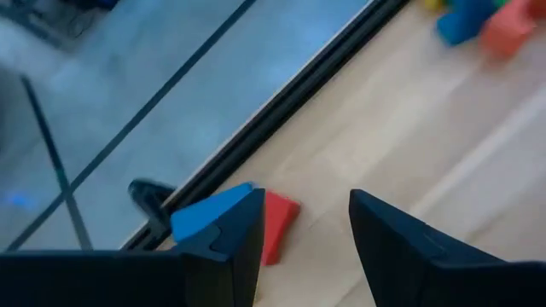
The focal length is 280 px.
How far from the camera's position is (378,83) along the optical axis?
0.276 meters

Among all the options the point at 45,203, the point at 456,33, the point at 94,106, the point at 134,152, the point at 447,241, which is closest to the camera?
the point at 447,241

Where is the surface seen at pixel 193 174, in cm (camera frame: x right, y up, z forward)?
(-9.1, -2.0, 30.5)

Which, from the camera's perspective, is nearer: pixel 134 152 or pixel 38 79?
pixel 134 152

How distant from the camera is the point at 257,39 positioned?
151.3cm

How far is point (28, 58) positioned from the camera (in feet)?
7.787

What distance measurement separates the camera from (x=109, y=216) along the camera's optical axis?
1.471 meters

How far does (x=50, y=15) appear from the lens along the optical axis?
2.472m

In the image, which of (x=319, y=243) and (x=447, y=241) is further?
(x=319, y=243)

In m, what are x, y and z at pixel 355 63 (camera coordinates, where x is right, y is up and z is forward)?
(0.085, 0.099, 0.293)

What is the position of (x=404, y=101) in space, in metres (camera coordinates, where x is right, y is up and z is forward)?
(0.123, 0.053, 0.261)

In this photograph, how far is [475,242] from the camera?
8.20 inches

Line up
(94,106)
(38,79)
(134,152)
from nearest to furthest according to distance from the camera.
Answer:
1. (134,152)
2. (94,106)
3. (38,79)

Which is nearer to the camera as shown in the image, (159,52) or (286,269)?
(286,269)

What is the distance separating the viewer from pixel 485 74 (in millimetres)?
243

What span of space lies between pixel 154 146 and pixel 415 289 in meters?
1.623

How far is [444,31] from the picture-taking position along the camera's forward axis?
0.256 metres

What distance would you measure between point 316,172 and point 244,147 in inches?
3.12

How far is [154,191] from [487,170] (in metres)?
0.320

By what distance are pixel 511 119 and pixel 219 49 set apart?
1573 mm

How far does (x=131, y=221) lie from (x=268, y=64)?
42.12 inches

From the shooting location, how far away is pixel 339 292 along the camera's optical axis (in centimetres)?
23.1

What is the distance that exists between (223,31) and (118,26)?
38.86 inches
